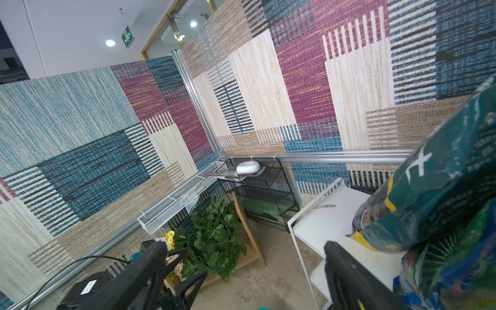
**Where is the bag near (440, 186) left-right relative to the gripper fingers, and how far?
a. left by 16 centimetres
b. right by 16 centimetres**
b

**After going 3.3 centimetres forward, am I still short of the bag near (440, 186)?
a. Yes
b. No**
a

